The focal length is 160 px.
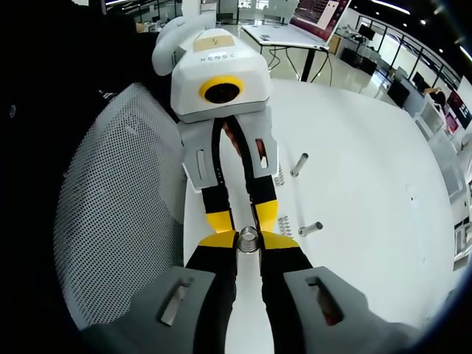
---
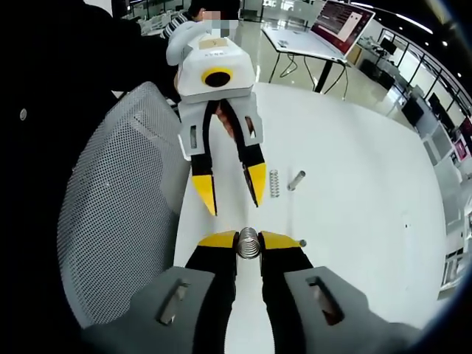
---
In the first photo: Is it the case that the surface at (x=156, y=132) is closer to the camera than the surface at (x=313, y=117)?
Yes.
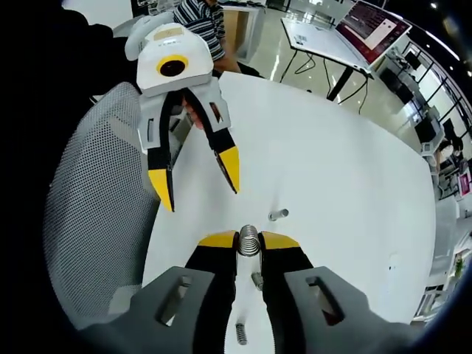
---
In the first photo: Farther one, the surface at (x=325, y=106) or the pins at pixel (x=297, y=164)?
surface at (x=325, y=106)
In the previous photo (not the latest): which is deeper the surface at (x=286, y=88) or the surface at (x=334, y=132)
surface at (x=286, y=88)
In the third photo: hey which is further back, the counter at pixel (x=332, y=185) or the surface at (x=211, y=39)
surface at (x=211, y=39)
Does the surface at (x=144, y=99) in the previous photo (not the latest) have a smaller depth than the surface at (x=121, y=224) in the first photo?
No.
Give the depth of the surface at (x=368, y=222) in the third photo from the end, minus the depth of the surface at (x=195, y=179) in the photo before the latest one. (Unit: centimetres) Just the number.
8
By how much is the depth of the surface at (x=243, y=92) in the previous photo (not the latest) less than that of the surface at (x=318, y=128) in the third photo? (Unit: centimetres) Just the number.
21
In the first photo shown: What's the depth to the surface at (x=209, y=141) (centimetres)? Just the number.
13
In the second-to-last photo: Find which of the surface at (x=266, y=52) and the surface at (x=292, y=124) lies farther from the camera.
surface at (x=266, y=52)
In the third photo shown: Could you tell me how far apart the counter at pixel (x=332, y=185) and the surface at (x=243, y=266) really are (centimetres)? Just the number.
25
